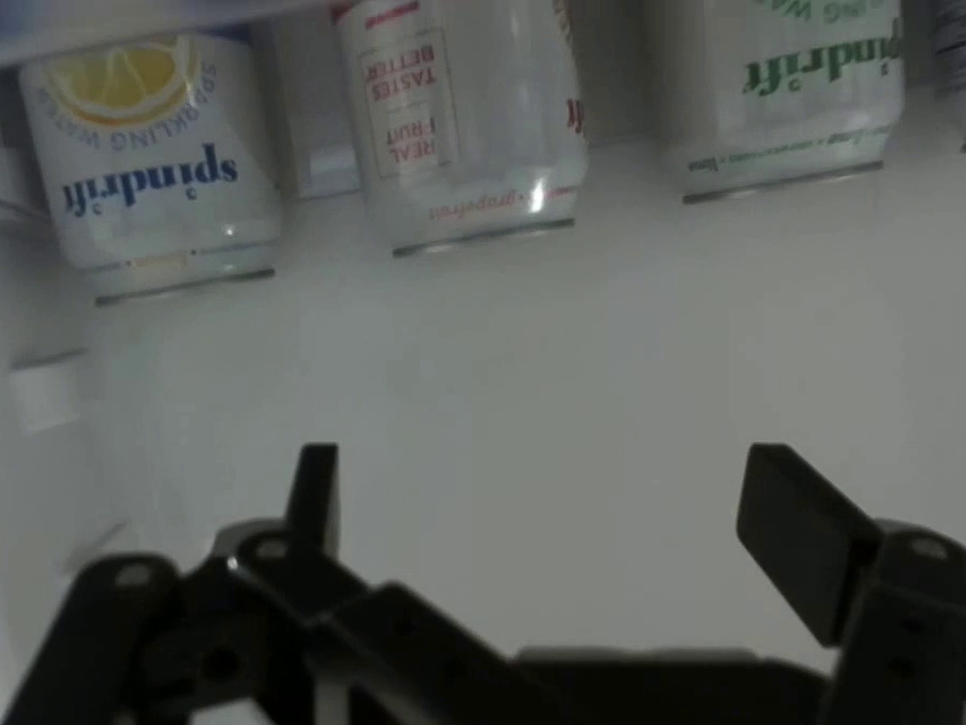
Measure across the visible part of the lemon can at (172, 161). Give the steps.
Actual size: about 6.1 cm
Endpoints: (44, 185), (270, 144)
Size in the image = sqrt((270 - 44)^2 + (185 - 144)^2) = 230 px
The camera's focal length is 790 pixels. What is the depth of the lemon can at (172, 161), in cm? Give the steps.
Depth = focal length * actual size / size in the image = 790 * 6.1 / 230 = 21.0 cm
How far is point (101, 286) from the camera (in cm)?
21.8
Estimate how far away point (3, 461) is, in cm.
21.7
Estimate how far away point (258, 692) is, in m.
0.116
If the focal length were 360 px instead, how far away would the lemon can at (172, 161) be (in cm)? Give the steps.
Depth = focal length * actual size / size in the image = 360 * 6.1 / 230 = 9.5 cm
